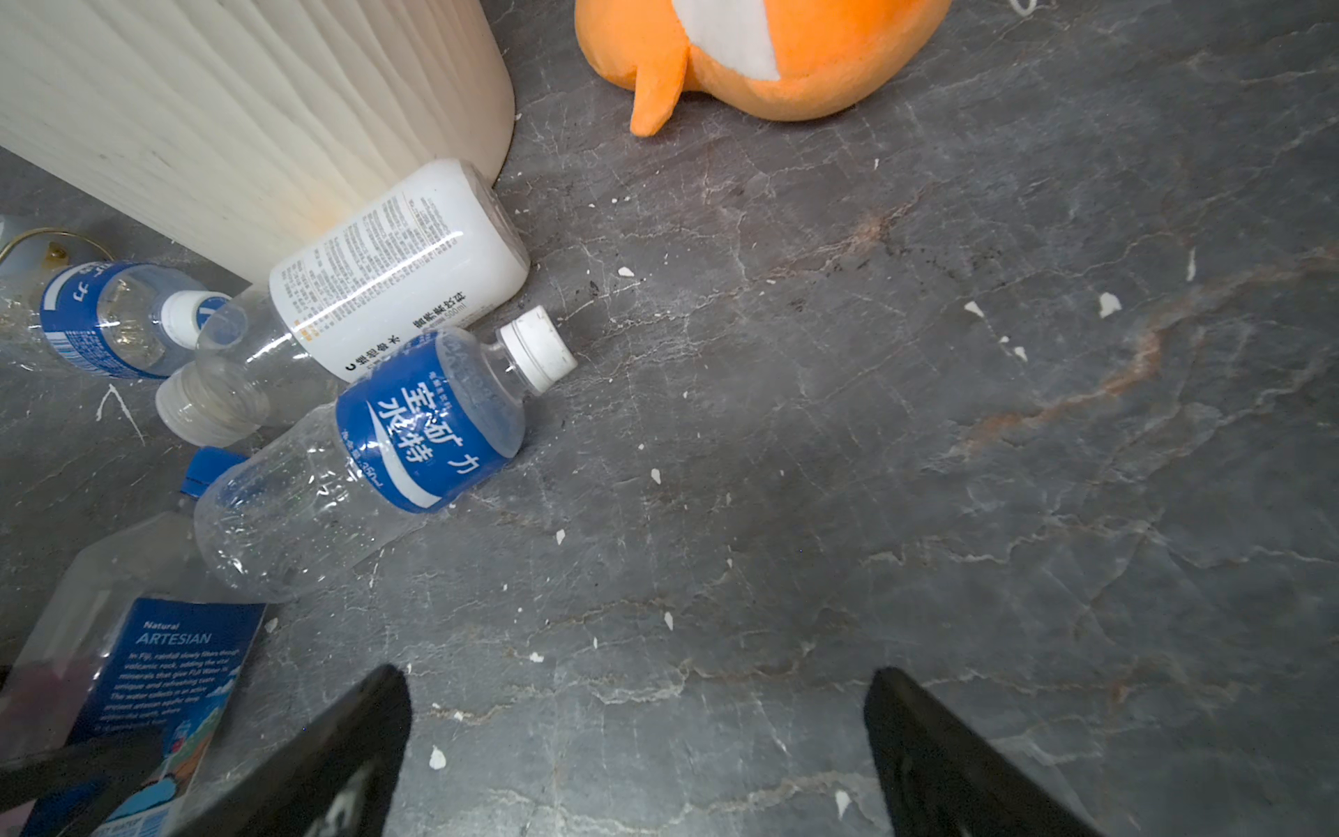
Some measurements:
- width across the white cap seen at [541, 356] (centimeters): 2
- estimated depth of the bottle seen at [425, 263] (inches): 8
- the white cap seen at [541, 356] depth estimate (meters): 0.20
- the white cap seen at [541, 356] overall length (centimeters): 3
